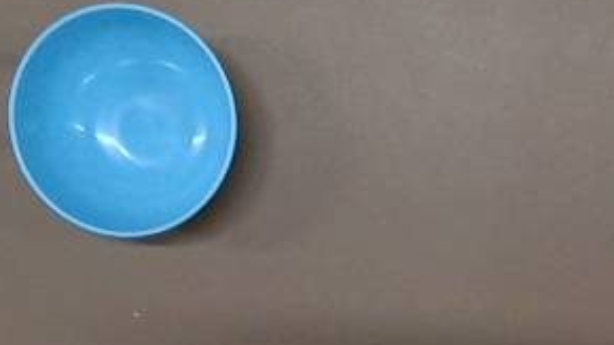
Is the width of the blue bowl at pixel (121, 115) larger than 66 mm? Yes.
Is it left or right that the blue bowl at pixel (121, 115) needs to move in order to be horizontally centred in the image? Right.
